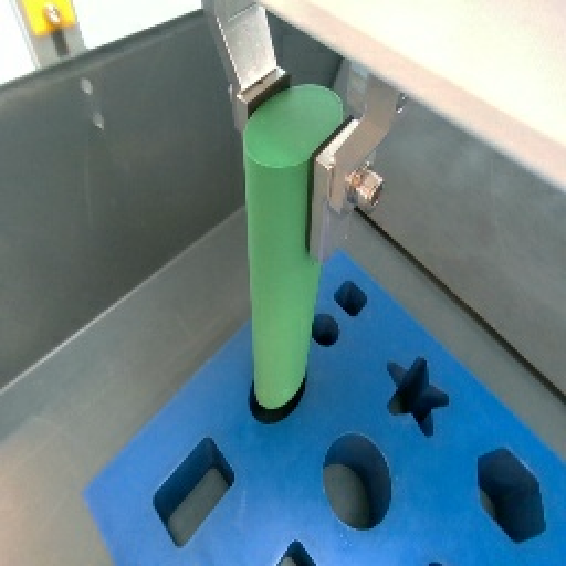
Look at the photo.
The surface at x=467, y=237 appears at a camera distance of 34 centimetres.
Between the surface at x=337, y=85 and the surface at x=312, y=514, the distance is 35 centimetres.
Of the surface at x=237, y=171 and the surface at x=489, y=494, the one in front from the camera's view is the surface at x=489, y=494.
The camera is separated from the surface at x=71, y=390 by 28 centimetres.
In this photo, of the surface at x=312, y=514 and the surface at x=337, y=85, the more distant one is the surface at x=337, y=85.
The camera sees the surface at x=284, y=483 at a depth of 21 centimetres.
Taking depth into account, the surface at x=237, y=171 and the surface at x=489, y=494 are 31 centimetres apart.
